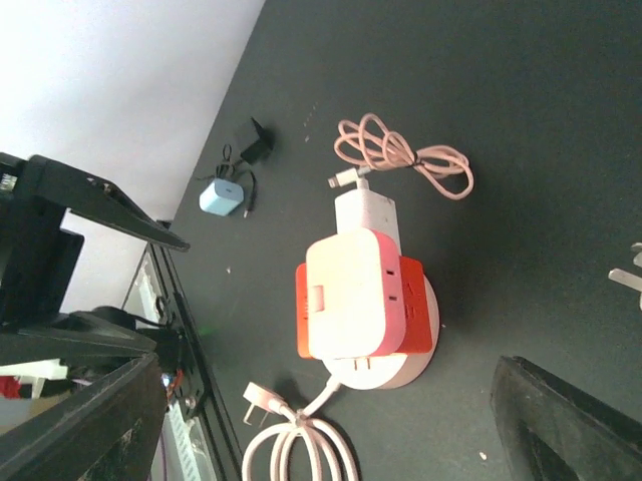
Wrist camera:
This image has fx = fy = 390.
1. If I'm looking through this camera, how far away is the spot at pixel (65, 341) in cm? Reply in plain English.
The spot at pixel (65, 341) sits 20.7 centimeters from the camera.
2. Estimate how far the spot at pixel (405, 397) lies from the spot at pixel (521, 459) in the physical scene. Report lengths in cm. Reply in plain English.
The vector from the spot at pixel (521, 459) to the spot at pixel (405, 397) has a length of 21.1 centimeters.
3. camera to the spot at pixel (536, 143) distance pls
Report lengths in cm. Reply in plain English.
The spot at pixel (536, 143) lies at roughly 24.2 centimeters from the camera.
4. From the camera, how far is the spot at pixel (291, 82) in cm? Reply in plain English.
From the lens, the spot at pixel (291, 82) is about 48.2 centimeters away.
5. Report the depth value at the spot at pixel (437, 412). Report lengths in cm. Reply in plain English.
In this image, the depth of the spot at pixel (437, 412) is roughly 25.9 centimeters.
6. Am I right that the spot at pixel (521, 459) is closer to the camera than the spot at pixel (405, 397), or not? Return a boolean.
true
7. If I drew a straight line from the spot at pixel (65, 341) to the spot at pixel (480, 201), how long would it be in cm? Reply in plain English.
The real-world distance between the spot at pixel (65, 341) and the spot at pixel (480, 201) is approximately 26.3 centimeters.
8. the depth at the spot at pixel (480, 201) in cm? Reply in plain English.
In camera coordinates, the spot at pixel (480, 201) has a depth of 26.3 centimeters.
